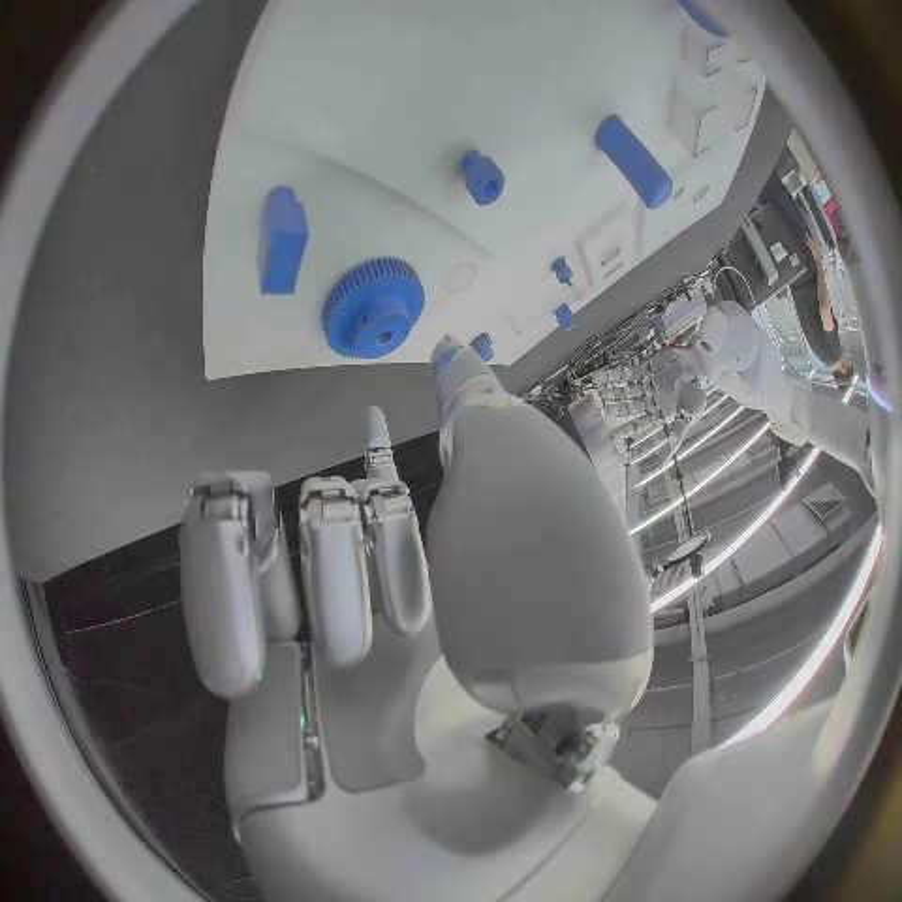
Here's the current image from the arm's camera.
Question: Depth estimate for the small blue knob at (483, 179), please.
Answer: 0.067 m

Question: How wide must the gripper open to fit around the toothed blue gear at (371, 311)?
Answer: 0.058 m

